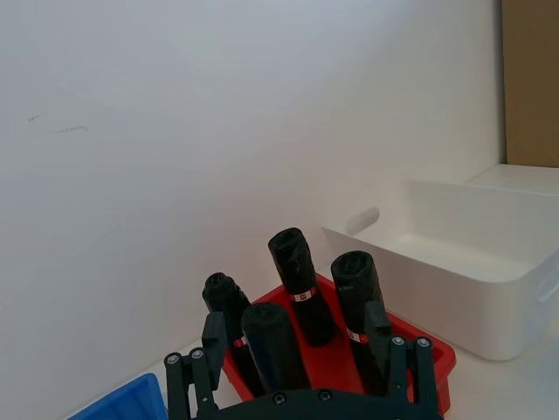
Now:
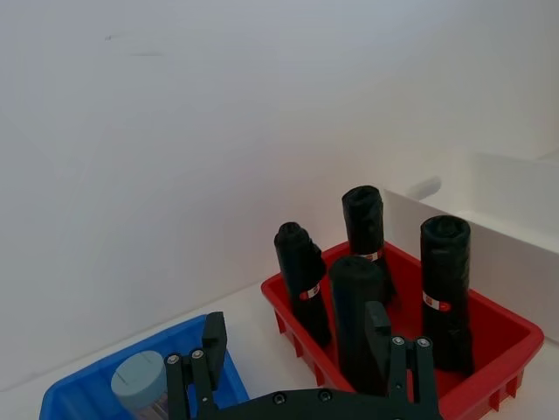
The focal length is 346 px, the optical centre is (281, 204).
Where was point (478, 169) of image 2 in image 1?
[410, 196]
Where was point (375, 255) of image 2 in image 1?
[308, 293]
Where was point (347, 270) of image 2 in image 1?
[256, 317]
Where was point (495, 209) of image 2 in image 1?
[431, 231]
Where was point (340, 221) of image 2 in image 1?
hidden
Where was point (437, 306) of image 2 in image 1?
[358, 339]
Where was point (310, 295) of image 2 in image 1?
[244, 341]
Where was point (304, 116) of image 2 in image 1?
[236, 167]
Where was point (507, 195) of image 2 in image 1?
[438, 218]
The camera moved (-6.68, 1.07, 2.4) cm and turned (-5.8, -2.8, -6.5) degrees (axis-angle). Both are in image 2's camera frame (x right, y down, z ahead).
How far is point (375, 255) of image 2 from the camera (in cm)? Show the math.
In image 1: (308, 293)
Lens distortion: small
Without the rotation = (308, 293) rotated by (5.8, 2.8, 6.5) degrees = (316, 260)
Parallax in x = 316 - 375 = -59 px
Pixels from centre = 316 - 281 = 35 px
Depth = (focal length * move right - pixels from centre * move ahead) / parallax = (346 * (-6.68) - 35 * 2.4) / (-59) = (-2311.28 - 84) / (-59) = -2395.28 / (-59) = 40.6 cm
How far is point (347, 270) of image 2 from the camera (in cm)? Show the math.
In image 1: (256, 317)
Lens distortion: small
Without the rotation = (256, 317) rotated by (5.8, 2.8, 6.5) degrees = (263, 277)
Parallax in x = 263 - 347 = -84 px
Pixels from centre = 263 - 281 = -18 px
Depth = (focal length * move right - pixels from centre * move ahead) / parallax = (346 * (-6.68) - (-18) * 2.4) / (-84) = (-2311.28 - (-43.2)) / (-84) = -2268.08 / (-84) = 27.0 cm
